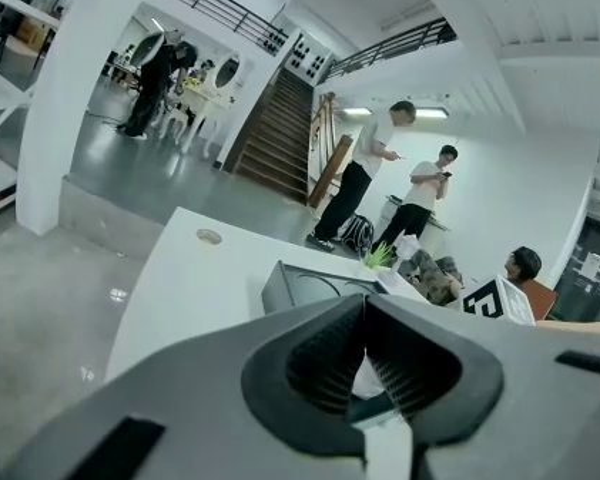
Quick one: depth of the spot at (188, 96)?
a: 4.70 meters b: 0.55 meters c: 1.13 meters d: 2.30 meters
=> d
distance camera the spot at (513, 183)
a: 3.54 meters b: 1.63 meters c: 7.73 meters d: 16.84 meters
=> b
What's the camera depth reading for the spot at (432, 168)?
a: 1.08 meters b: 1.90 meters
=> b
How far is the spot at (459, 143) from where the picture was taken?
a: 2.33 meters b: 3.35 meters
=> a
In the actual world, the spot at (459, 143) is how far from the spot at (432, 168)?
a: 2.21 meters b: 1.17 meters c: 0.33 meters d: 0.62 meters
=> b
